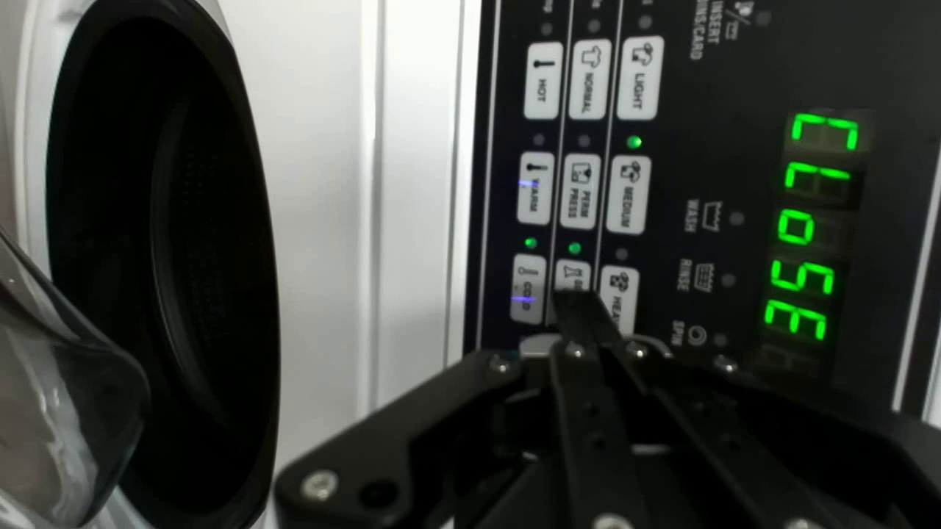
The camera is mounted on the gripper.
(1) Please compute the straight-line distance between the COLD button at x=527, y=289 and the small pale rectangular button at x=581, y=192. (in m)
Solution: 0.041 meters
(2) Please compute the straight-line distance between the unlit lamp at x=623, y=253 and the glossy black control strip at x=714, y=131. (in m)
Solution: 0.046 meters
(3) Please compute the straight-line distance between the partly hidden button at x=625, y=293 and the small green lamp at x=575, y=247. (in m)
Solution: 0.023 meters
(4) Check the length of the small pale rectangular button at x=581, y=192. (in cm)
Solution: 2.6 centimeters.
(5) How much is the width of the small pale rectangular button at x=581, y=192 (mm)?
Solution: It's about 12 millimeters across.
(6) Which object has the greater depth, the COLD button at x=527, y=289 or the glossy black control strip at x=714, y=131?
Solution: The COLD button is the farther one.
